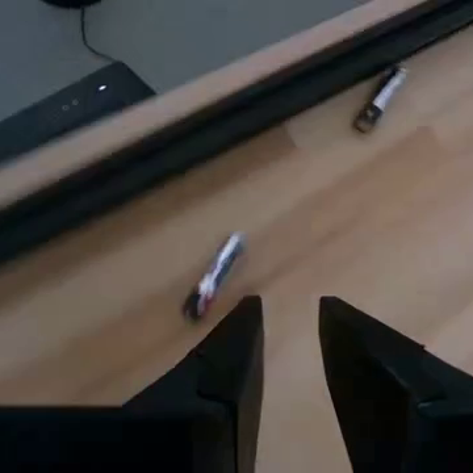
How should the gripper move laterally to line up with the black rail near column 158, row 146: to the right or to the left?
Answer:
left
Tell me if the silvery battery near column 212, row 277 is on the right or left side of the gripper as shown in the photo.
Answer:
left
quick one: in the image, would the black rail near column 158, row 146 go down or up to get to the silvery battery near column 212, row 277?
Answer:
down
